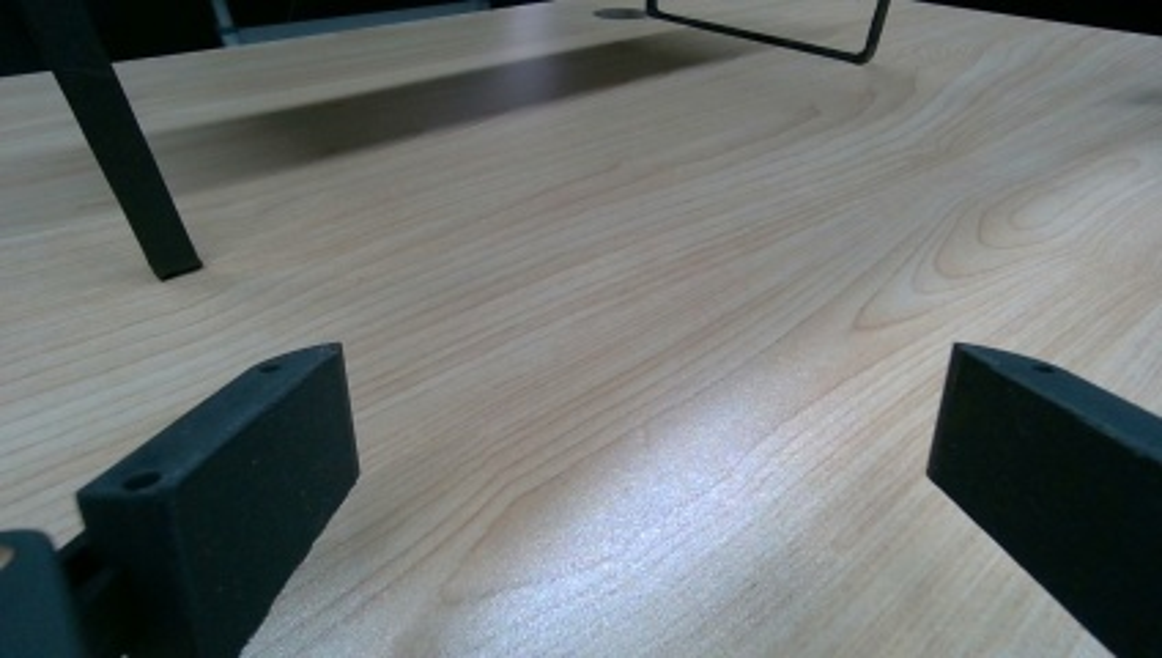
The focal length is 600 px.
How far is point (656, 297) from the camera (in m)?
0.25
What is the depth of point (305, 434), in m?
0.08
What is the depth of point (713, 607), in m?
0.15
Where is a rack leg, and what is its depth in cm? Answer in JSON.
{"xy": [116, 146], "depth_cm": 22.8}
